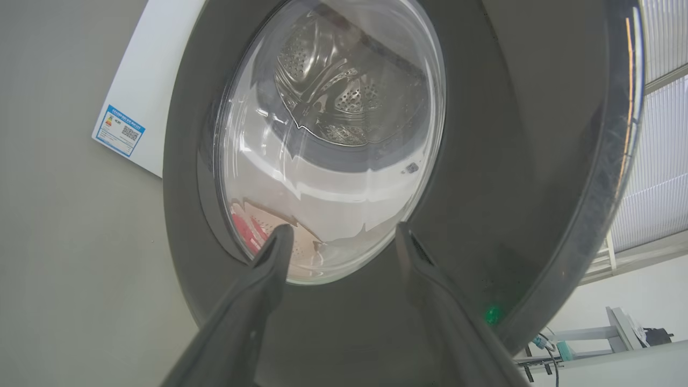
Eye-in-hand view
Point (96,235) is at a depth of 510mm.
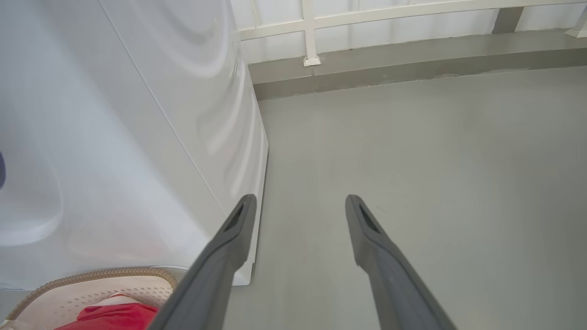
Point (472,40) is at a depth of 975mm.
